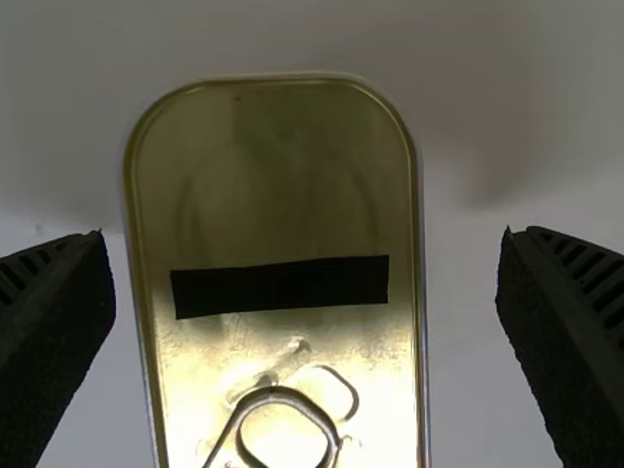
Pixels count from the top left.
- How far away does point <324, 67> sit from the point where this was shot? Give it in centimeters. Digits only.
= 14.9
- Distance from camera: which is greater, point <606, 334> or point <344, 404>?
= point <344, 404>
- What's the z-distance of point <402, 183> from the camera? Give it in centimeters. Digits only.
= 10.8
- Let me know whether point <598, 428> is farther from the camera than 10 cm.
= no
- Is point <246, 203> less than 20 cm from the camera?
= yes
